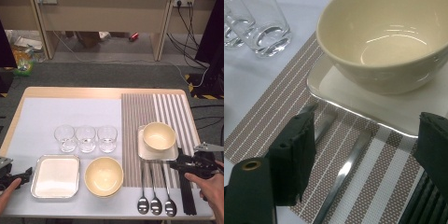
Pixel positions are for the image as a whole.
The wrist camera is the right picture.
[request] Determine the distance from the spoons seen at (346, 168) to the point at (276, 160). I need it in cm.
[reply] 11.4
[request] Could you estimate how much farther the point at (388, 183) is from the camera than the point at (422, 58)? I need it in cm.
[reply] 3.3
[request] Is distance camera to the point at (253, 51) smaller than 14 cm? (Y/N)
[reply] N
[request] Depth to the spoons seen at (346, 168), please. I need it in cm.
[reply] 17.6
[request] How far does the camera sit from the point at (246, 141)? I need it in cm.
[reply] 22.4
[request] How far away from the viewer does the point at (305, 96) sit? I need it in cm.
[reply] 23.2
